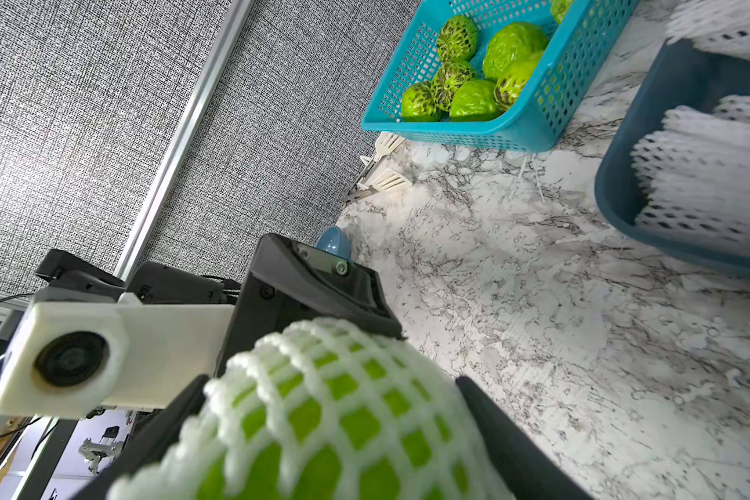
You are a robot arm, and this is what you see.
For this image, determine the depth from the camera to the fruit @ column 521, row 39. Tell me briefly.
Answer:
It's 14.3 inches away.
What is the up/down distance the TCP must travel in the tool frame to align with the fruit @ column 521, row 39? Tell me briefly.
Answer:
It's 4.7 inches up.
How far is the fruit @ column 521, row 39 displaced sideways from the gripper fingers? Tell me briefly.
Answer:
8.7 inches to the right, roughly.
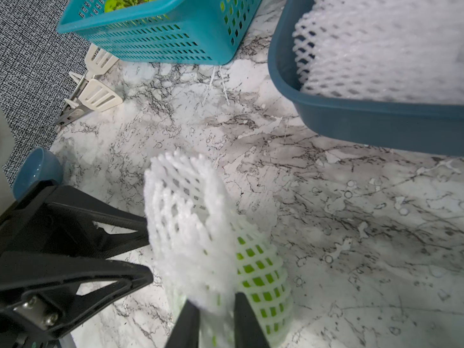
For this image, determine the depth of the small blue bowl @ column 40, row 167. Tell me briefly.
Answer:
It's 15.4 inches away.
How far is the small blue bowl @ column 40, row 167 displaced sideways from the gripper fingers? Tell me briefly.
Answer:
13.0 inches to the left, roughly.
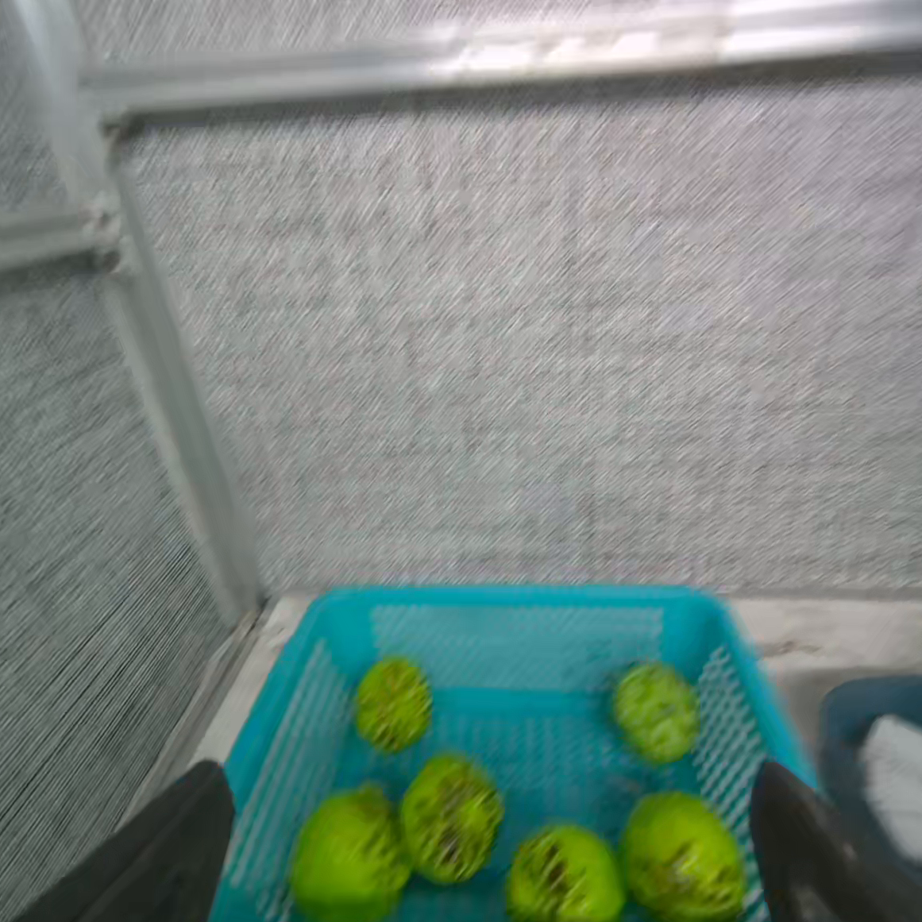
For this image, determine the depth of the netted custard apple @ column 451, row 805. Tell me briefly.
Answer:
It's 13.4 inches away.
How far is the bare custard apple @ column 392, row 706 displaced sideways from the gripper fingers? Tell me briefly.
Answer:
2.6 inches to the left, roughly.
